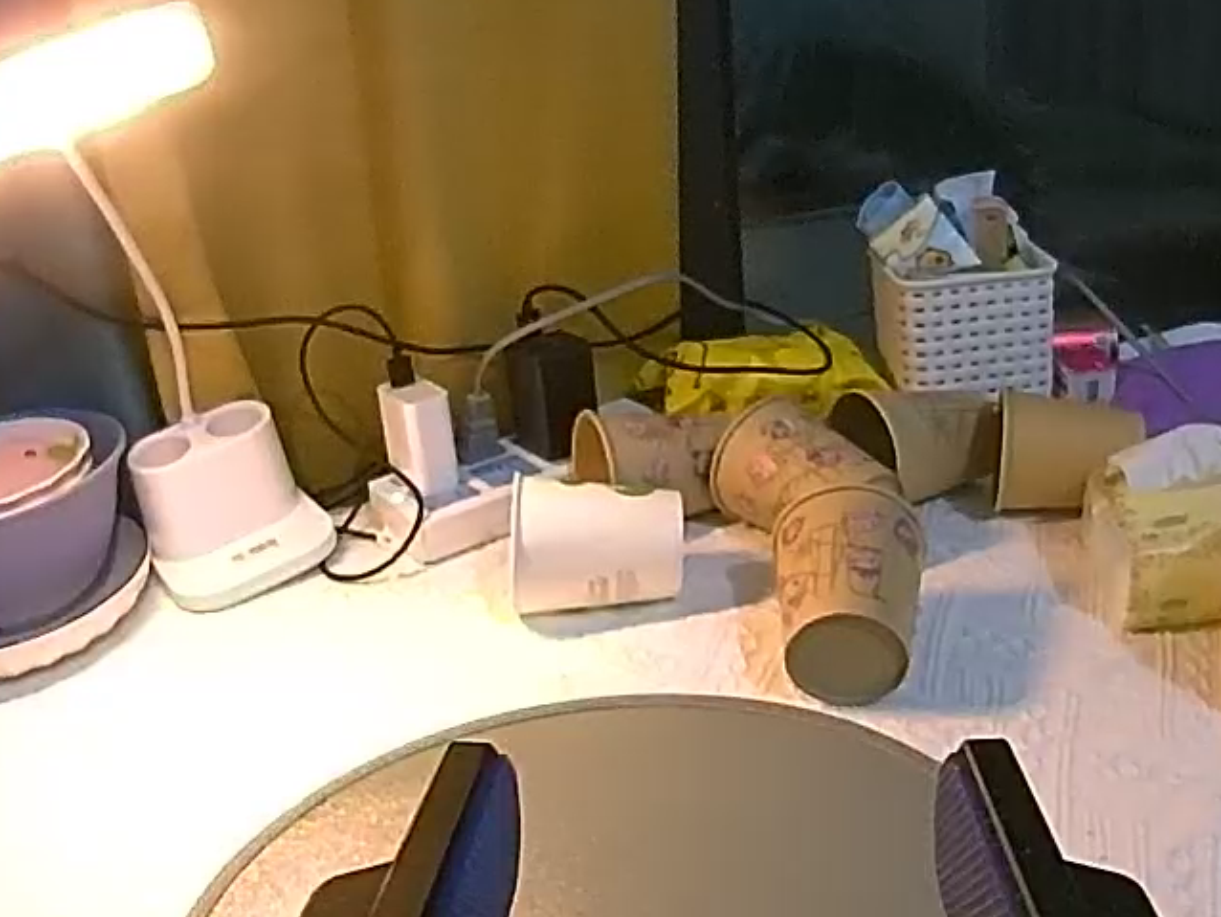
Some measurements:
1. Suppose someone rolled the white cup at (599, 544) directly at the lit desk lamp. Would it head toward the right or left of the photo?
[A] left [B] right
A
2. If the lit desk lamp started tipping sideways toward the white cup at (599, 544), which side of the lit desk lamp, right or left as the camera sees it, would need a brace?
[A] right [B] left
A
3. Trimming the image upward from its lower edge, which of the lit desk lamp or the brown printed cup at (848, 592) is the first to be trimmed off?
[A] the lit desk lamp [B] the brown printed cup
B
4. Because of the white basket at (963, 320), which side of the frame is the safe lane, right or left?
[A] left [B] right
A
